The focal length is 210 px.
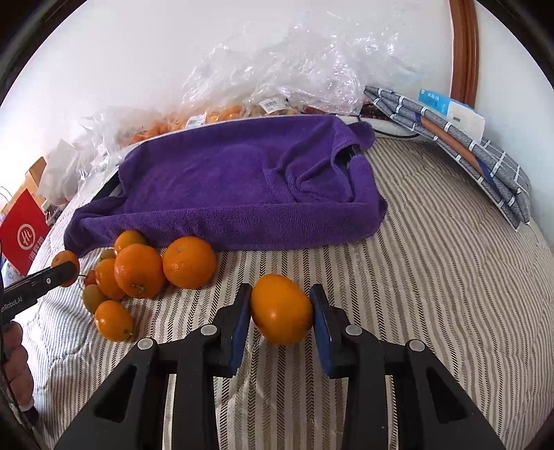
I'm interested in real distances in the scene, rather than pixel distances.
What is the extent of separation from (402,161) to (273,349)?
0.881 feet

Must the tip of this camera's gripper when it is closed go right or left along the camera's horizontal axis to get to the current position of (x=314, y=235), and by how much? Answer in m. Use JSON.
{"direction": "right", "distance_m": 0.023}

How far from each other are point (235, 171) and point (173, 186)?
82 mm

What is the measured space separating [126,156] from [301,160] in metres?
0.30

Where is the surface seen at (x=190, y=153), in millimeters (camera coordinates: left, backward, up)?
(139, -290, 126)

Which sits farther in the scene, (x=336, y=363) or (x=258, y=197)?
(x=258, y=197)

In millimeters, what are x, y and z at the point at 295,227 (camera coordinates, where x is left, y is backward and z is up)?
(-10, -146, 6)

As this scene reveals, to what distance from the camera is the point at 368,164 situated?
0.563ft

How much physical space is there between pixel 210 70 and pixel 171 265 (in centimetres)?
42.9

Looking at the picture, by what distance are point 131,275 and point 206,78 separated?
1.410ft

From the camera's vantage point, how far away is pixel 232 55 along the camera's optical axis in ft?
1.05

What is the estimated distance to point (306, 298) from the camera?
0.10 metres

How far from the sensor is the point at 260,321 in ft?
0.31

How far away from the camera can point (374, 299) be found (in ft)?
0.42

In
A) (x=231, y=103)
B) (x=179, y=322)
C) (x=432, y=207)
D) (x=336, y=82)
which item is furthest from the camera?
(x=231, y=103)

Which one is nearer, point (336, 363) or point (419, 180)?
point (336, 363)

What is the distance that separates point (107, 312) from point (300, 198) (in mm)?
183

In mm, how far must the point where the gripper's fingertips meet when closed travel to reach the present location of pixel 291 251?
41

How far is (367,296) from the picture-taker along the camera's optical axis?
5.09 inches

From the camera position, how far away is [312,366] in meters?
0.10

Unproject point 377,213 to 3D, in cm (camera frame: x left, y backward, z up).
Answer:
(-6.9, -14.3, 1.6)

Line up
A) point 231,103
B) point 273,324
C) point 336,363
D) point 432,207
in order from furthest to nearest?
point 231,103, point 432,207, point 273,324, point 336,363

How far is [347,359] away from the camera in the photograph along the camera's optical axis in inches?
2.48

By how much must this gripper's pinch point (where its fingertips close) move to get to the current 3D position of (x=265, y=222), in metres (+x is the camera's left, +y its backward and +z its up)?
(0.012, -0.017, 0.045)

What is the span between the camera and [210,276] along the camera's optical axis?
143 millimetres

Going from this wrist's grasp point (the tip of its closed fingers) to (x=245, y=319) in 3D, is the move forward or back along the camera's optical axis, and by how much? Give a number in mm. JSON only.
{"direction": "back", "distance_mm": 41}

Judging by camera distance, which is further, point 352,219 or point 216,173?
point 216,173
